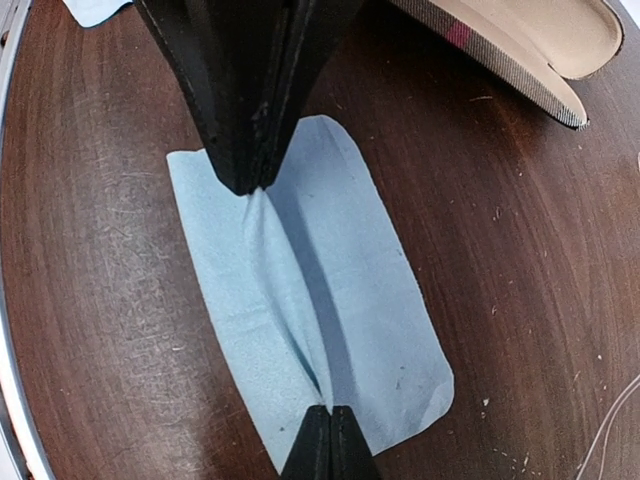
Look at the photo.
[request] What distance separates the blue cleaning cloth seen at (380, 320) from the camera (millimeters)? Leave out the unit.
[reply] 123
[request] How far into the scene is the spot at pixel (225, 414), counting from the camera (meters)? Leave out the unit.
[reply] 0.105
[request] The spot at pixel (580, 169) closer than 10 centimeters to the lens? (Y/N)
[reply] N
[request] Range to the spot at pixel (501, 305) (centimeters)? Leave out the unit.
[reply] 13.5
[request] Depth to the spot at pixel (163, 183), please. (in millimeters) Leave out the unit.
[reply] 118
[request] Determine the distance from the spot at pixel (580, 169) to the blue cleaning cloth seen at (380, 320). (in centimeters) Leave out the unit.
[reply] 16.2
